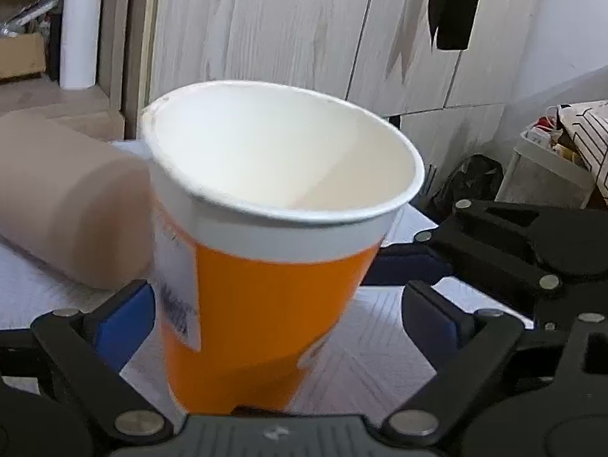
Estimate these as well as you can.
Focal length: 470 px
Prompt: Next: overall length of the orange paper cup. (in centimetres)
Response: 10.6 centimetres.

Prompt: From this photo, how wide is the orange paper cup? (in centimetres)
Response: 6.6 centimetres.

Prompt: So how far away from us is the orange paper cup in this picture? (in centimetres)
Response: 17.1 centimetres.

